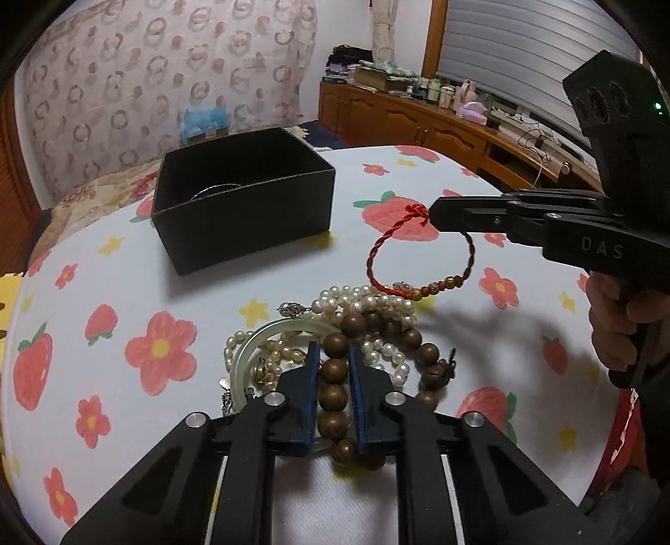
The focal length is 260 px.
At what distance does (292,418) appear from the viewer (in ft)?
0.239

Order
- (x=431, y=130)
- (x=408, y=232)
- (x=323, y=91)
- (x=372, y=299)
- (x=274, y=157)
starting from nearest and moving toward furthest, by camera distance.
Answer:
1. (x=372, y=299)
2. (x=408, y=232)
3. (x=274, y=157)
4. (x=431, y=130)
5. (x=323, y=91)

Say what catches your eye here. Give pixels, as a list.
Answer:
- pale green bangle [251,348]
- brown wooden bead bracelet [335,377]
- pearl strand [369,300]
- red cord bracelet [418,260]

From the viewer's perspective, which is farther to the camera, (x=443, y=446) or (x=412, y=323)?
(x=412, y=323)

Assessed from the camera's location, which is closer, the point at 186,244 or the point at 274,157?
the point at 186,244

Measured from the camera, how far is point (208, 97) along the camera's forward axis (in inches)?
53.23

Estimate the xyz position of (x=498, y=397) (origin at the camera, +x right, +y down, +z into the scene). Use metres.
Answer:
(0.104, 0.071, 0.129)

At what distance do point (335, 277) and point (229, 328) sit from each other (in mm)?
80

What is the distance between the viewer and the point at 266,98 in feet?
5.165

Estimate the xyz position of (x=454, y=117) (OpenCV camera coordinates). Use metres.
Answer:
(0.646, -0.910, 1.068)

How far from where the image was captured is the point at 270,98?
5.211 ft

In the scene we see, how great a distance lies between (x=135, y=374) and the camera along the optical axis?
0.116 meters

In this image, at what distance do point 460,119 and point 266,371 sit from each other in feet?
4.854

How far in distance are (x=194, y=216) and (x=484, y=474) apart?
18.2cm

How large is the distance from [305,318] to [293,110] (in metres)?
2.203

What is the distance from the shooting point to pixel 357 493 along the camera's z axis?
0.094 meters

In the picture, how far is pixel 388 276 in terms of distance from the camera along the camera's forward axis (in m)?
0.186

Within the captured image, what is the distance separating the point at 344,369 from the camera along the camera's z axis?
0.377ft
